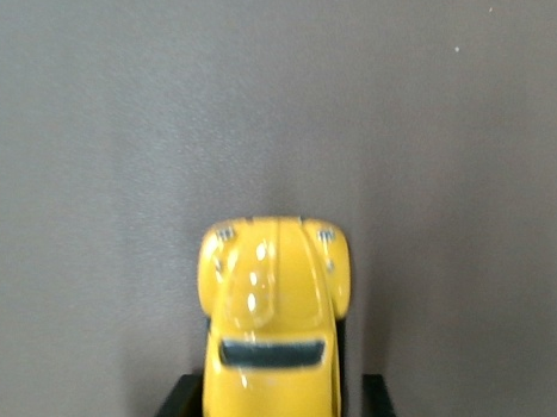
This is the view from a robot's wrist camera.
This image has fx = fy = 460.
Is it the yellow beetle car near (272, 324) or the spot at pixel (75, 293) that's closer to the camera?
Options: the spot at pixel (75, 293) | the yellow beetle car near (272, 324)
the yellow beetle car near (272, 324)
Now find how far the spot at pixel (75, 293) is from the yellow beetle car near (272, 324).
Options: 8 cm | 5 cm | 12 cm
8 cm
In this picture, how far from the camera is the spot at pixel (42, 355)?
Options: 59 cm | 111 cm | 16 cm | 31 cm
16 cm
In three-dimensional space, how far apart are the spot at pixel (456, 273) and the spot at pixel (490, 11)?
Options: 6 cm | 21 cm | 9 cm | 14 cm
9 cm
How far off is the spot at pixel (490, 11) from whoever took this picture?
Options: 2 cm | 16 cm | 4 cm | 8 cm
16 cm
depth check: the spot at pixel (482, 213) vs the spot at pixel (174, 410), which is farther
Options: the spot at pixel (482, 213) | the spot at pixel (174, 410)
the spot at pixel (482, 213)
the camera and the spot at pixel (80, 147) less than 34 cm apart?
Options: No | Yes
Yes
Judge whether the spot at pixel (456, 273) lies more than 10 cm away from the camera.
Options: Yes | No
Yes
